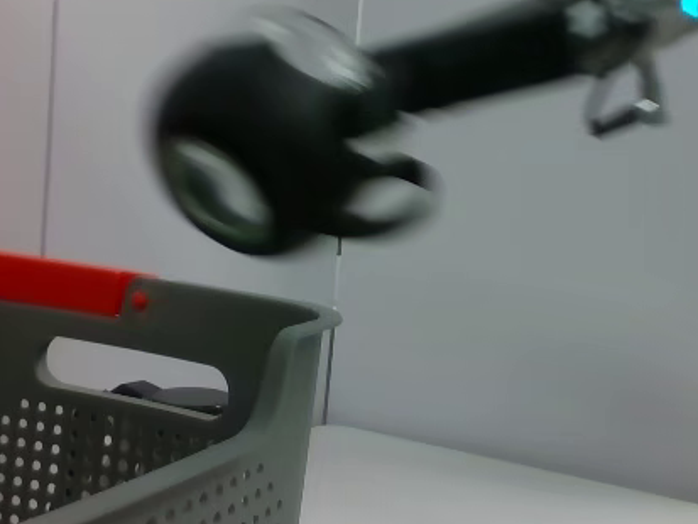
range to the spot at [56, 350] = 0.67 m
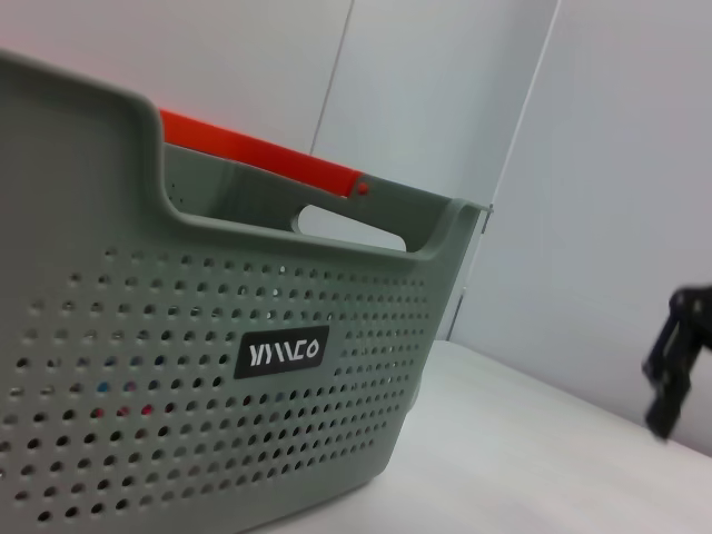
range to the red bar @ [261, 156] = 0.56 m
